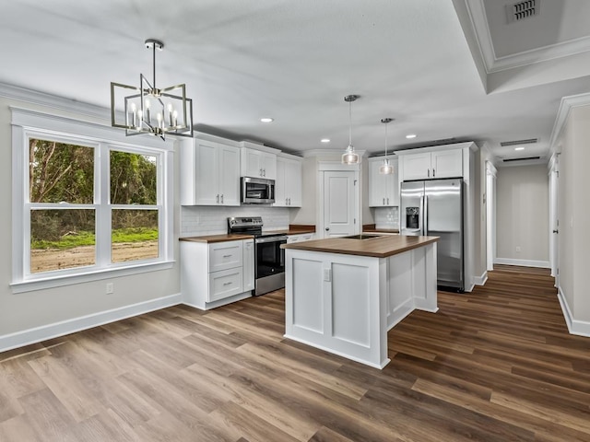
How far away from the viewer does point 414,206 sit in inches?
208

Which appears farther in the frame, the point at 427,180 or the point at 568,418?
the point at 427,180

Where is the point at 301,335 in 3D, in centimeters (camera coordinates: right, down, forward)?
(7, 109, 302)

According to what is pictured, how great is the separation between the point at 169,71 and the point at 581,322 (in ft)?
14.9

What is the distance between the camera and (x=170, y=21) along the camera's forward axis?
1.97 meters

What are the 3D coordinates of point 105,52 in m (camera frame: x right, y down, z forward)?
(-1.39, -1.23, 2.33)

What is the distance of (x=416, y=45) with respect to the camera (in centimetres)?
224

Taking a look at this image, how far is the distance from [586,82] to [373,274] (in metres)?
2.53

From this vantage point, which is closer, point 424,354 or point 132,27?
point 132,27

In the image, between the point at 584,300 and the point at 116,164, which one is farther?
the point at 116,164

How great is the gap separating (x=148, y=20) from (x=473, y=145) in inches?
187

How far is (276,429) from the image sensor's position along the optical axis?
1828mm

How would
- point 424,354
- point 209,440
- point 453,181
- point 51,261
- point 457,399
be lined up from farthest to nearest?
1. point 453,181
2. point 51,261
3. point 424,354
4. point 457,399
5. point 209,440

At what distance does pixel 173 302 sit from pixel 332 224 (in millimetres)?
3061

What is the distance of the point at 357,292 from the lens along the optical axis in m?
2.65

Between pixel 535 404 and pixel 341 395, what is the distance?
4.03 ft

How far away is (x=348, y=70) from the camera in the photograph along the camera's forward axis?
104 inches

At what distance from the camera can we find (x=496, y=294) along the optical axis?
4793 millimetres

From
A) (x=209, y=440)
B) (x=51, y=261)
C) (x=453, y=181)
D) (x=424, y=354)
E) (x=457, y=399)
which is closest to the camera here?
(x=209, y=440)

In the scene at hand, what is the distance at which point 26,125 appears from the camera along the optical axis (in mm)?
3004

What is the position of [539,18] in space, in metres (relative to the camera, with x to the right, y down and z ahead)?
(1.76, -1.46, 2.29)

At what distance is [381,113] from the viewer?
149 inches

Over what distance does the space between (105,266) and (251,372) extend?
7.47ft
